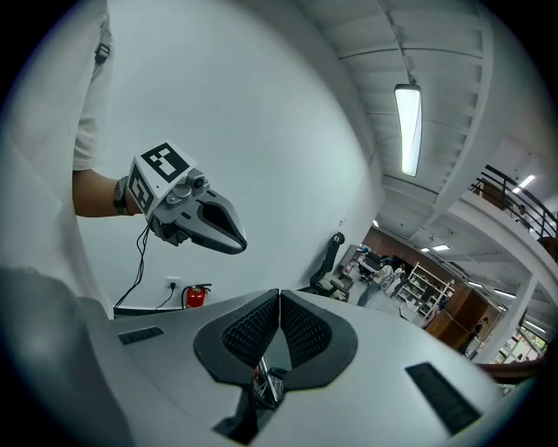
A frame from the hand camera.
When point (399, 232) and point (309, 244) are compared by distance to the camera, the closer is point (309, 244).
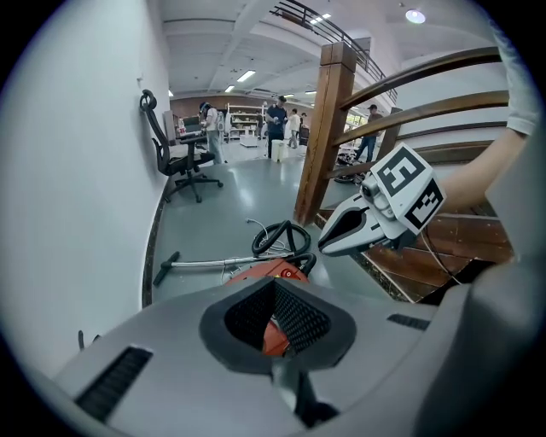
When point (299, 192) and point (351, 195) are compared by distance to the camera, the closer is point (299, 192).
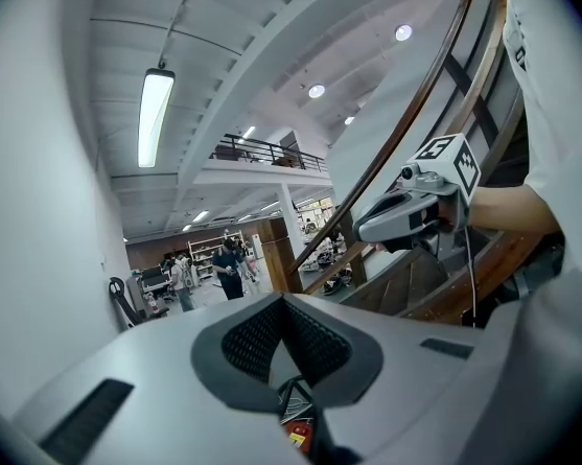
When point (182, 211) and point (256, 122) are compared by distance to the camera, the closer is point (182, 211).
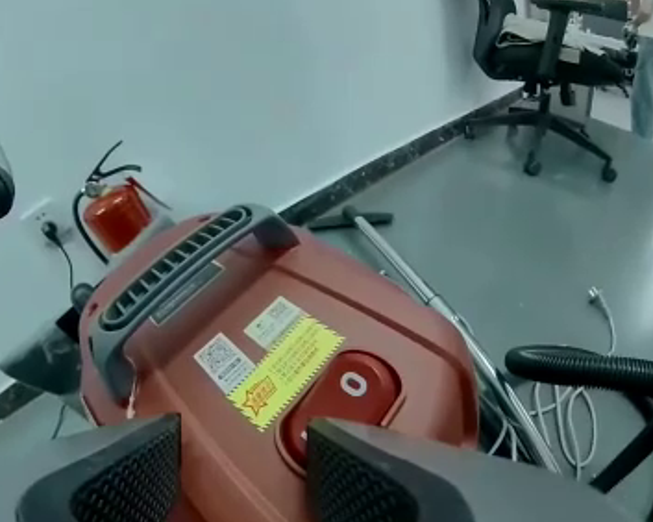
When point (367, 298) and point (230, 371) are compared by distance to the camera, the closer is point (230, 371).
